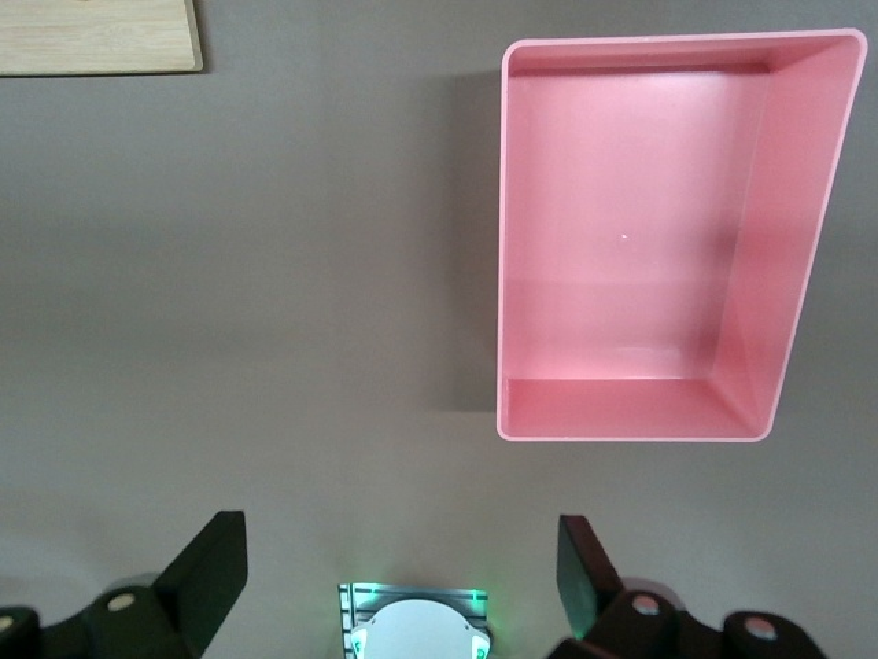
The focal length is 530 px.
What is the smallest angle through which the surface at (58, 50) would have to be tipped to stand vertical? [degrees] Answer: 88°
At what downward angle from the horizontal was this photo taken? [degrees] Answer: 67°
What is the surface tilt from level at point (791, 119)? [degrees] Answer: 88°
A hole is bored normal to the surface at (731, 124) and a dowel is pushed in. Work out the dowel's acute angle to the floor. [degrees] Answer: 89°
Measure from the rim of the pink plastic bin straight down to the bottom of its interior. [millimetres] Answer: 98 mm
